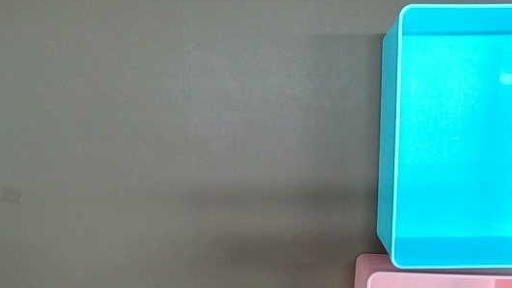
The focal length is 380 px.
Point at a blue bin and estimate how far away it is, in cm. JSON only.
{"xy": [477, 152], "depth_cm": 55.8}
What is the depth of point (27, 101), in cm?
55.3
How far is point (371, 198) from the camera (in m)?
0.569
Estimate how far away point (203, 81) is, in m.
0.547
